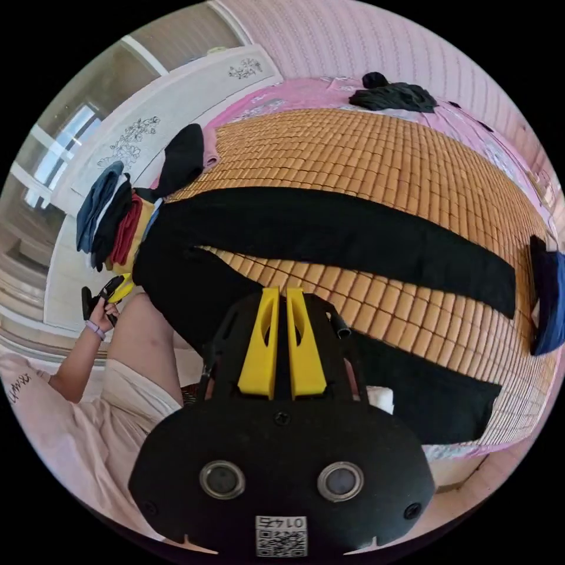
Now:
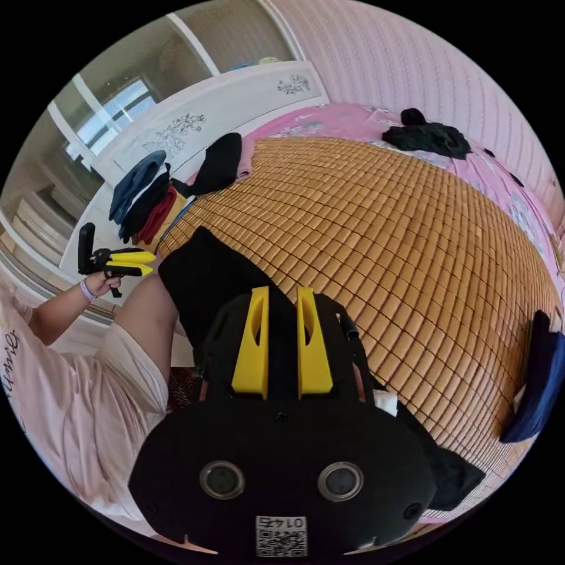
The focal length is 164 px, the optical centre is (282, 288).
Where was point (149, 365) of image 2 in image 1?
[157, 394]
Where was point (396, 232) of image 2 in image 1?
[389, 184]
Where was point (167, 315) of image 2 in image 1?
[160, 332]
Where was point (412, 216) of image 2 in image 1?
[400, 167]
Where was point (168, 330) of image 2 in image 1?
[166, 348]
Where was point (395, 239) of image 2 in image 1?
[390, 191]
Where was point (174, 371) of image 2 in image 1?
[187, 389]
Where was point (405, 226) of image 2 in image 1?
[396, 178]
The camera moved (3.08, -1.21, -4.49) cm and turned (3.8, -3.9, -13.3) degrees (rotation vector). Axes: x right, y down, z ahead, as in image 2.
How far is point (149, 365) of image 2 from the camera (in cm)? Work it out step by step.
Same point in image 1: (157, 394)
Lens distortion: too large to triangulate
Estimated depth ≈ 28.8 cm
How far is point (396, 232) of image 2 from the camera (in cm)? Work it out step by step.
Same point in image 1: (389, 184)
Lens distortion: too large to triangulate
Estimated depth ≈ 27.5 cm
